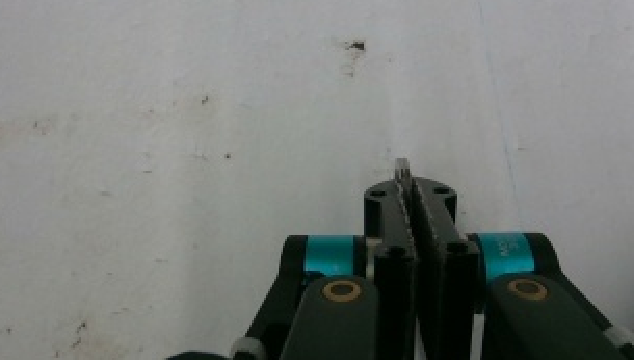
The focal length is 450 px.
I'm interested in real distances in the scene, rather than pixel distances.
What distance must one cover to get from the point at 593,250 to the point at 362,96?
0.078m

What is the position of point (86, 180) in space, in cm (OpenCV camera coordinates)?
(-7.0, 0.0, 14.5)

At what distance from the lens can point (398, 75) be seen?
13.8cm

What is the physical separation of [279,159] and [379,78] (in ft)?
0.129

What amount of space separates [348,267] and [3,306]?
11.3 cm

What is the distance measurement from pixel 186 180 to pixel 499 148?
9.3 cm

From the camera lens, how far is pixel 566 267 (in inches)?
4.49

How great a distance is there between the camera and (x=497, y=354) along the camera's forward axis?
6.6 cm

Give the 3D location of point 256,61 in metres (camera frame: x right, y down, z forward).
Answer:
(-0.019, -0.037, 0.148)

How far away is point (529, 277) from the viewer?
6.9 cm

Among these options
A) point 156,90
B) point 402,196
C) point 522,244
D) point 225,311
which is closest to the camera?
point 522,244

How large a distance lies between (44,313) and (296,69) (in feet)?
0.336

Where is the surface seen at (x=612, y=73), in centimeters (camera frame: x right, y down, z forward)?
(8.8, -3.2, 12.7)

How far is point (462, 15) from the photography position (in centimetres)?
14.1

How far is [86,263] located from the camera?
137 millimetres

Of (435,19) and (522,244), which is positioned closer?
(522,244)

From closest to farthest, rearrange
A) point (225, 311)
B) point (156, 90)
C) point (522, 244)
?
point (522, 244), point (225, 311), point (156, 90)

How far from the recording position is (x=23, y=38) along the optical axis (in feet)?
0.540

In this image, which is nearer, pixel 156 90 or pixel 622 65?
pixel 622 65

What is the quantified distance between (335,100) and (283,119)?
0.017 meters

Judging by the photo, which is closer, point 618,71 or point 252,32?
point 618,71

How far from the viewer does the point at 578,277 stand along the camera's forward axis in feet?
0.370

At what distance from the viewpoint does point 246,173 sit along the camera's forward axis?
5.40 inches
